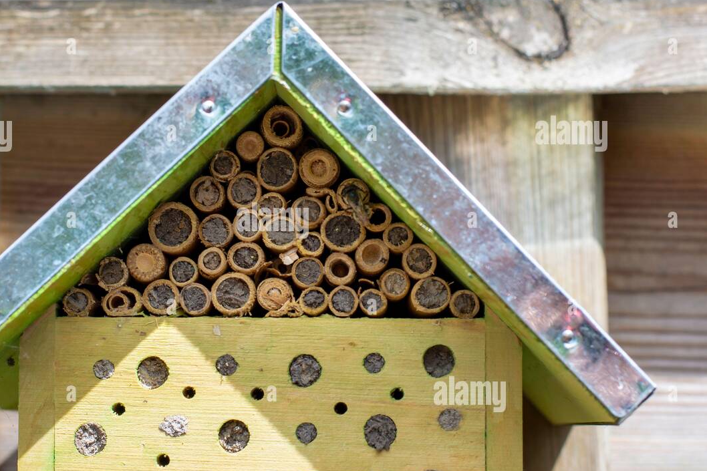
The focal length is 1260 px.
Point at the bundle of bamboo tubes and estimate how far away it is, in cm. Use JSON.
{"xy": [273, 244], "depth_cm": 39.6}
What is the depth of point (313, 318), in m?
0.40
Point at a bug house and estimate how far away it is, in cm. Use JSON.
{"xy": [272, 317], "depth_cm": 39.9}
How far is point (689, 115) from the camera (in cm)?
48.3
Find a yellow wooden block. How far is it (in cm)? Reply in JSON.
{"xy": [263, 414], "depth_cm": 39.8}
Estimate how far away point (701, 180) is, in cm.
48.8
